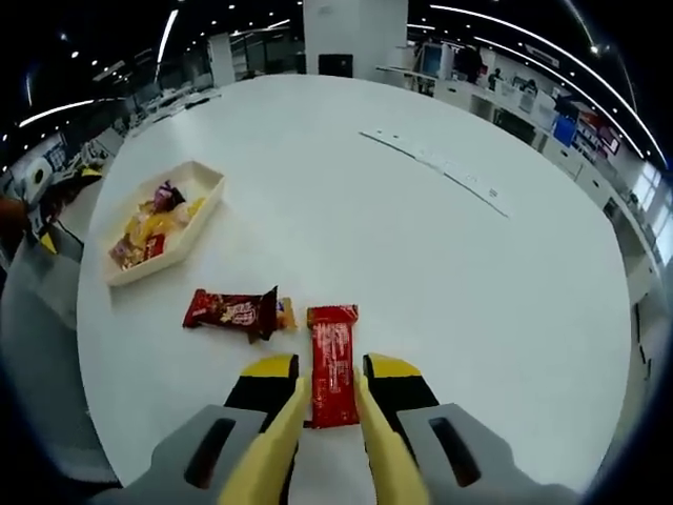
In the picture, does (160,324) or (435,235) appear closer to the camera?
(160,324)

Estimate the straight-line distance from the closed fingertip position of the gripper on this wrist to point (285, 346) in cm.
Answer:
5.3

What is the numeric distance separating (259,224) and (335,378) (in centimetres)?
17.2

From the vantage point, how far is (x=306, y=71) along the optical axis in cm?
240.5

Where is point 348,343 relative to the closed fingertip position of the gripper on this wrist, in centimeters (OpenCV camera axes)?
(-0.1, 0.2, 1.2)

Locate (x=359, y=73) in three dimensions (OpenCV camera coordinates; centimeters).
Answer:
(32.2, -224.6, 199.5)

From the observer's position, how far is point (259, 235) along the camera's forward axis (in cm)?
21.7

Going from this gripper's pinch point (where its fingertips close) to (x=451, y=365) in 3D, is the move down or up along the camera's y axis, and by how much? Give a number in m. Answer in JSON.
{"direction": "down", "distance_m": 0.026}

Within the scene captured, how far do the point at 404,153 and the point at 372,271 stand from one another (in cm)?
24.4

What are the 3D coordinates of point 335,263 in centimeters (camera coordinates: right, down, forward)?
(0.3, 0.5, 19.6)

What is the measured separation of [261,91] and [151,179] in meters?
0.78

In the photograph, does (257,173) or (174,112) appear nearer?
(257,173)

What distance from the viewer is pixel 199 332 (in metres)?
0.15

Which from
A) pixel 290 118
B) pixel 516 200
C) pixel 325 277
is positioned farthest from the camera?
pixel 290 118

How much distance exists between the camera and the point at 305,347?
15.1 cm

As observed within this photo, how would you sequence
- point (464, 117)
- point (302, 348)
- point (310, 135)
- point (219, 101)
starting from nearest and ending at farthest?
point (302, 348) < point (310, 135) < point (464, 117) < point (219, 101)

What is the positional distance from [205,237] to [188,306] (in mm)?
84

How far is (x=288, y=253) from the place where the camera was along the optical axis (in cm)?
20.3

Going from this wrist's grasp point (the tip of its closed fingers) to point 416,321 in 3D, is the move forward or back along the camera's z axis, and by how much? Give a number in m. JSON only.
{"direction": "forward", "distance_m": 0.033}

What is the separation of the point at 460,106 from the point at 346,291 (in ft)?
7.37

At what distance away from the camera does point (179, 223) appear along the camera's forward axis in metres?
0.22

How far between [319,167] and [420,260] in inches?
7.43

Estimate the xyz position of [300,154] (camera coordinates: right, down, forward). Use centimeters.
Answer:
(-5.1, -16.3, 31.9)

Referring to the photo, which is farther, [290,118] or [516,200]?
[290,118]

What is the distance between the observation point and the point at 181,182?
0.908 ft

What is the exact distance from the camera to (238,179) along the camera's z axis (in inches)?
11.18

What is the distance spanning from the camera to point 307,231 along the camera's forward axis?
218 mm
